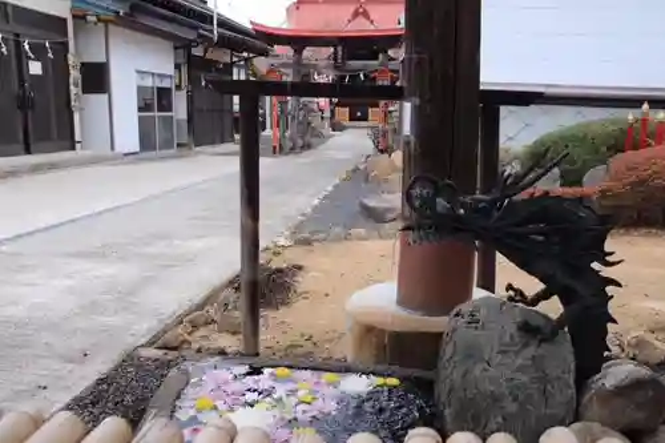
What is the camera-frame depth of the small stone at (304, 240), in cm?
703.1
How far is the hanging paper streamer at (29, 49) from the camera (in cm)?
1274.6
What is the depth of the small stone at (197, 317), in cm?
428.1
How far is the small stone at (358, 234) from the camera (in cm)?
731.8
